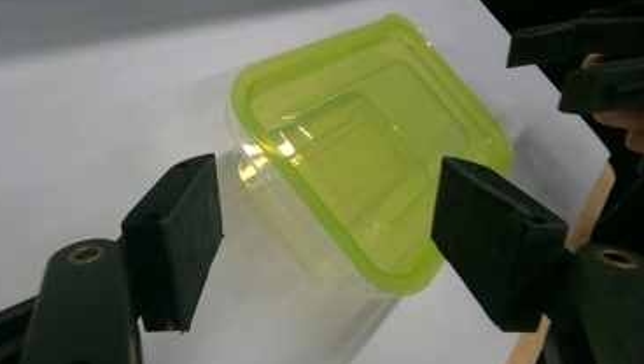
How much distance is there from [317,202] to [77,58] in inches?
5.23

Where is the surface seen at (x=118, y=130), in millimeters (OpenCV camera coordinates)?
(-91, -23, 165)

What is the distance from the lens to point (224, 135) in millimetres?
192

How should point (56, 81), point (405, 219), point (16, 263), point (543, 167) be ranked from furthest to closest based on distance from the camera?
1. point (543, 167)
2. point (405, 219)
3. point (56, 81)
4. point (16, 263)

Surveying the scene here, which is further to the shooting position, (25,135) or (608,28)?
(608,28)

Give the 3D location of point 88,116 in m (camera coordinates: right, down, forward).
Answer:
(-0.102, -0.029, 0.161)

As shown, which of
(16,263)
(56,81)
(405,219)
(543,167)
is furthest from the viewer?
(543,167)

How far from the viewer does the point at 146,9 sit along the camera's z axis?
8.04 inches

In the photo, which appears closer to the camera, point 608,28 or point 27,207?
point 27,207

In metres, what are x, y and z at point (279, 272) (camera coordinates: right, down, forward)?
(-0.020, 0.041, 0.173)

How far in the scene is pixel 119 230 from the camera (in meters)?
0.147

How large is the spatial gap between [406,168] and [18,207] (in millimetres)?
203

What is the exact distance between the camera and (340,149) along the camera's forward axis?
0.227 metres

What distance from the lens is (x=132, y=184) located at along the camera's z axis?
158mm

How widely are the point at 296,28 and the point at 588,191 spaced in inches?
12.44

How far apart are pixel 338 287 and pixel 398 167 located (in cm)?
9.5

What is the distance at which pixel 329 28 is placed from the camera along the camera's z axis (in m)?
0.280

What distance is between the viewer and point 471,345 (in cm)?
21.2

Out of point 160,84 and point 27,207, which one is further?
point 160,84

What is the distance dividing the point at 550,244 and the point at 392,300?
0.433ft

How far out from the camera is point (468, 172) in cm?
9.9

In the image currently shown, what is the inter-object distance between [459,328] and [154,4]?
24.8 centimetres

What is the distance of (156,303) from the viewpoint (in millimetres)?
70
